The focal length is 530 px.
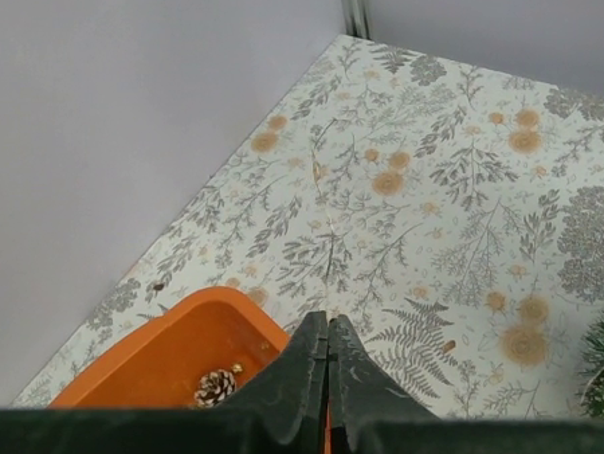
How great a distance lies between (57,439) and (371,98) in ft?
2.543

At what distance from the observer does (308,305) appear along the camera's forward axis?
0.597 m

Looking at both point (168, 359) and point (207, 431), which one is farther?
point (168, 359)

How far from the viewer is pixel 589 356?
0.484m

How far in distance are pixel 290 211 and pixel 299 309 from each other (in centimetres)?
14.5

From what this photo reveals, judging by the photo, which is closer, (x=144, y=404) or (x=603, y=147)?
(x=144, y=404)

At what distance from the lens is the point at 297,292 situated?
611 millimetres

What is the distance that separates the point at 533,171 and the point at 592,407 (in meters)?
0.292

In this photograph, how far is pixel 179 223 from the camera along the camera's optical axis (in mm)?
720

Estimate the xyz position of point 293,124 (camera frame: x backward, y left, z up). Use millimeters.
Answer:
(-781, 12, 150)

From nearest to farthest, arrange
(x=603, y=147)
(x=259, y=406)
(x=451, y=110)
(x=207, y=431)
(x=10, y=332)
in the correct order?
1. (x=207, y=431)
2. (x=259, y=406)
3. (x=10, y=332)
4. (x=603, y=147)
5. (x=451, y=110)

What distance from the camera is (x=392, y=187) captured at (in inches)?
26.26

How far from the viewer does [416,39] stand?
0.844 meters

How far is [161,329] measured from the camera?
0.495 m

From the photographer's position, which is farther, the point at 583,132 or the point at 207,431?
the point at 583,132

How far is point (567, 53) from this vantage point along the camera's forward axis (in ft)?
2.295

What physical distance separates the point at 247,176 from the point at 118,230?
0.614 ft

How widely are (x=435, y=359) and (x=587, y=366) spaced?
14.5cm

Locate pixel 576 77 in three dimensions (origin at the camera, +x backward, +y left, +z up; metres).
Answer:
(-0.715, -0.382, 0.208)

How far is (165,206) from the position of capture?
70.7cm

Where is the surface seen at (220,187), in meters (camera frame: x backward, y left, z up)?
(-0.741, 0.112, 0.054)

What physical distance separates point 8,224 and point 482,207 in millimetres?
515

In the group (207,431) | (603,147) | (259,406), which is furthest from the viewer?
(603,147)
